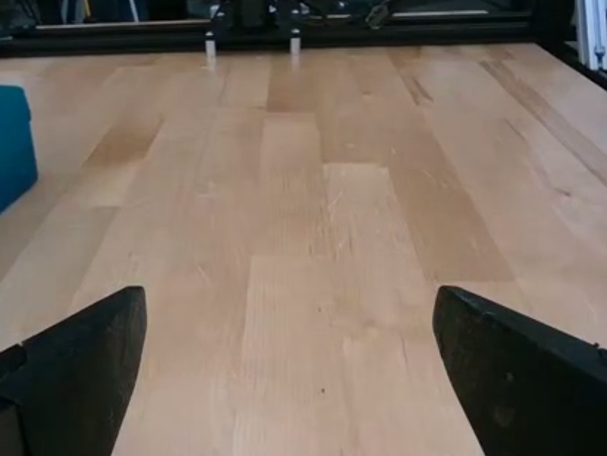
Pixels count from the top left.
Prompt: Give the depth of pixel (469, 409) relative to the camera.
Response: 9.6 centimetres.

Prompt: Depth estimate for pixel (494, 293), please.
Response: 25.5 centimetres.

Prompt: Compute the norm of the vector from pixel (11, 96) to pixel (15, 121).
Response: 2.1 centimetres.

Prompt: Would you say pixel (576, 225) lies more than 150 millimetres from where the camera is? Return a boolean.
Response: True

